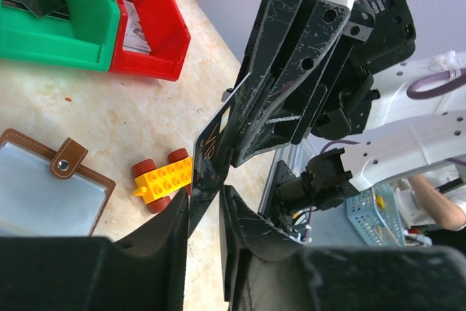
The axial distance from the jaws to the red plastic bin @ (158, 65) is 264 mm.
The TCP must translate sideways to align with the red plastic bin @ (158, 65), by 69 mm to the left.
The gap from the gripper tips to the card holder @ (36, 195) is around 163 mm.
